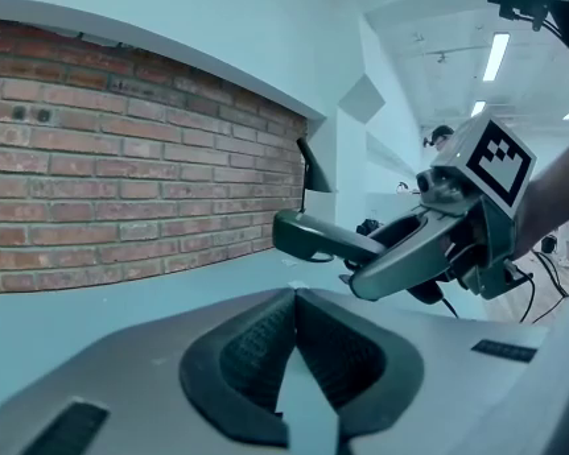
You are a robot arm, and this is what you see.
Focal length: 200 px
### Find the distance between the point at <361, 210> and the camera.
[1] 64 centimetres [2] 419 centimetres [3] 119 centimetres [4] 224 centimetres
3

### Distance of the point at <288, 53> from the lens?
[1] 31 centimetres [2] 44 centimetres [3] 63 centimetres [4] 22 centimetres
3

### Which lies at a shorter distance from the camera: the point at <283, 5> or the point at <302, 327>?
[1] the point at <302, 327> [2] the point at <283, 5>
1

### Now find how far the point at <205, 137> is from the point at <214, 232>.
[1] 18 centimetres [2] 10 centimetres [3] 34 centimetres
3

